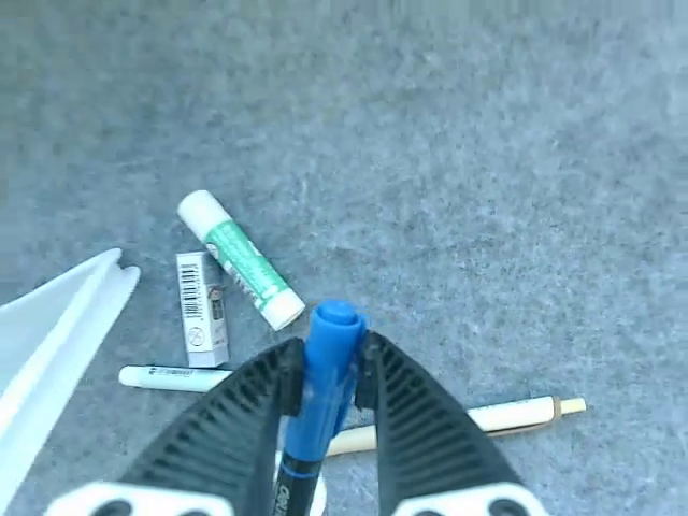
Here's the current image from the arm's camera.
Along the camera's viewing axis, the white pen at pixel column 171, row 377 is 26.8 centimetres out.
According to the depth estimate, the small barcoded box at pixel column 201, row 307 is 25.3 centimetres from the camera.
